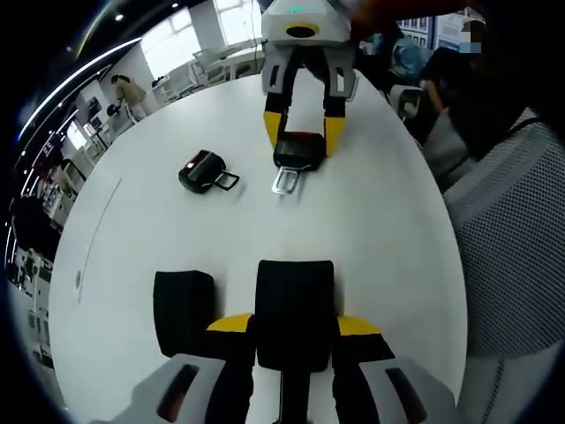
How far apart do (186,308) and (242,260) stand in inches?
2.56

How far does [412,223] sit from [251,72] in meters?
2.692

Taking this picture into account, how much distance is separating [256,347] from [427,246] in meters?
0.165

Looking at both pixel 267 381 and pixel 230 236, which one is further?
pixel 230 236

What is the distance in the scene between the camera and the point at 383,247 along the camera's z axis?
14.7cm

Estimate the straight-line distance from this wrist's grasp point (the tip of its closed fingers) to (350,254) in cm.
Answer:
6.7

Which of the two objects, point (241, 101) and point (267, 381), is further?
point (241, 101)

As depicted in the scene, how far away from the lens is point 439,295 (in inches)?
4.60

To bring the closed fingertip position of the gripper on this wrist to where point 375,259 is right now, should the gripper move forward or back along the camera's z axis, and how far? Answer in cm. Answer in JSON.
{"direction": "forward", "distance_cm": 2.8}

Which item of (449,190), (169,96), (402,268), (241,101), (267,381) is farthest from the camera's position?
(169,96)

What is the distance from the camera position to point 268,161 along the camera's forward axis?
0.216 meters

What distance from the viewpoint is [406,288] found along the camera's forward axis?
12.7 cm

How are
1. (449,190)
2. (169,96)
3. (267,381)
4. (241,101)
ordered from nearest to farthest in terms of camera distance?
(267,381) → (449,190) → (241,101) → (169,96)

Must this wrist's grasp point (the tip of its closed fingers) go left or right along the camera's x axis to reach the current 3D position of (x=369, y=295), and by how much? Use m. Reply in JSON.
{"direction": "right", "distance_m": 0.058}

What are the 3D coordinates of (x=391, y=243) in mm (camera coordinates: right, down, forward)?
(88, 15, 148)

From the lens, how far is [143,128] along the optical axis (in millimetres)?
432

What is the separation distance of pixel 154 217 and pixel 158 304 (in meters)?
0.136

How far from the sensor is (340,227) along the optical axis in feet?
0.532

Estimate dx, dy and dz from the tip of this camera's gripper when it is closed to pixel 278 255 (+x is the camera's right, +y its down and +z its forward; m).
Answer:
(-0.014, -0.033, 0.042)

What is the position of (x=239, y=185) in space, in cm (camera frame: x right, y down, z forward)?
(-5.8, -4.6, 20.3)

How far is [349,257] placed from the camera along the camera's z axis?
14.8 cm

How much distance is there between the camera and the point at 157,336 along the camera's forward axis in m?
0.106

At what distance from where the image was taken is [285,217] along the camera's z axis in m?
0.174

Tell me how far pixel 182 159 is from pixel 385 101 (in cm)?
39.4

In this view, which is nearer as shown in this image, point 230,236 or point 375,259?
point 375,259

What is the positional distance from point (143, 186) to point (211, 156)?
166 mm

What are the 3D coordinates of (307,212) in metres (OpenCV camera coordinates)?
(0.016, -0.013, 0.174)
